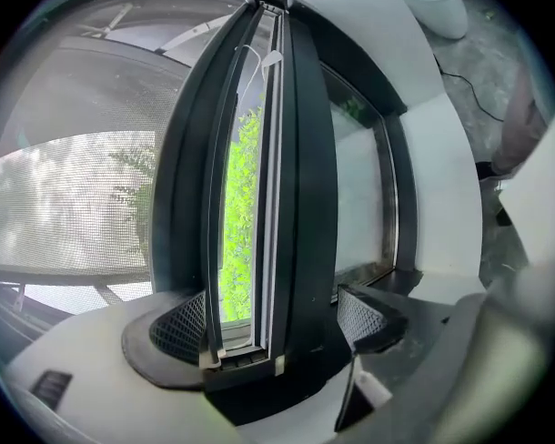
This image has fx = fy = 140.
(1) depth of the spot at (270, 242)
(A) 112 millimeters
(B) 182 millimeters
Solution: A
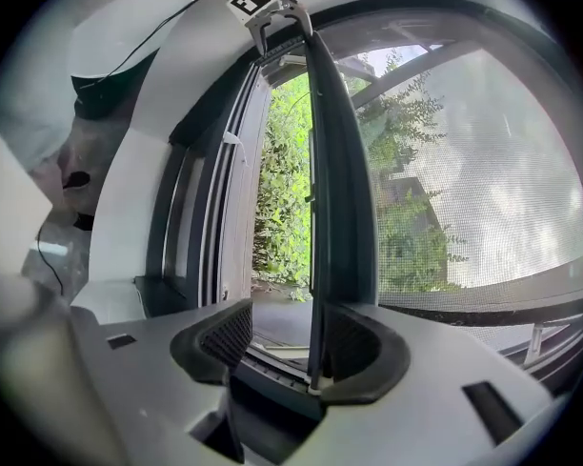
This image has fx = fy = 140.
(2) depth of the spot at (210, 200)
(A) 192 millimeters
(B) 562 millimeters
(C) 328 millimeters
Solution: A
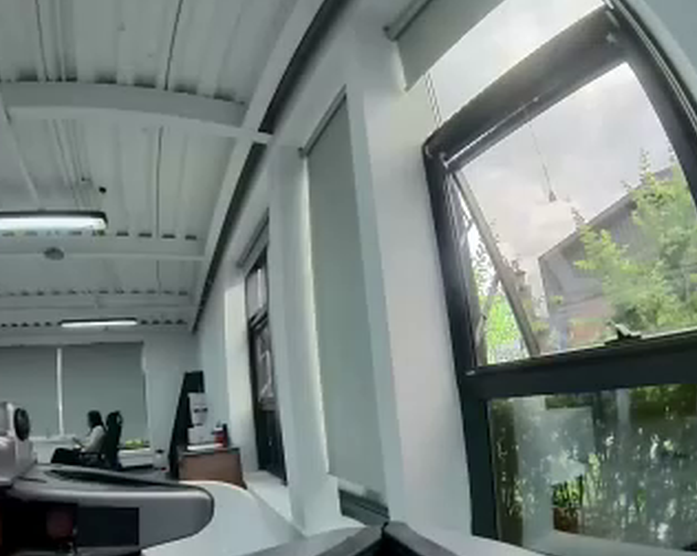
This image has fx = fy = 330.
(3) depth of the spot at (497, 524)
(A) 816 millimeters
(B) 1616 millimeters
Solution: A
